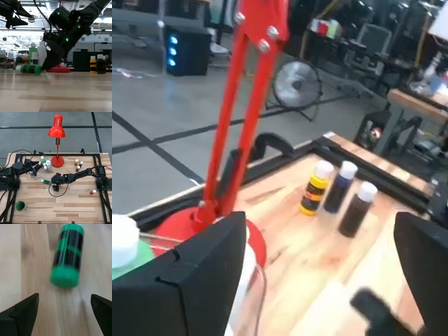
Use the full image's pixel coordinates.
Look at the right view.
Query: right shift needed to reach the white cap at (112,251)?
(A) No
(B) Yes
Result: A
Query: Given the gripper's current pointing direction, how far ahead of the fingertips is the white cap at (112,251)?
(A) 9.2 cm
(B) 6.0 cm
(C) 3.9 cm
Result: B
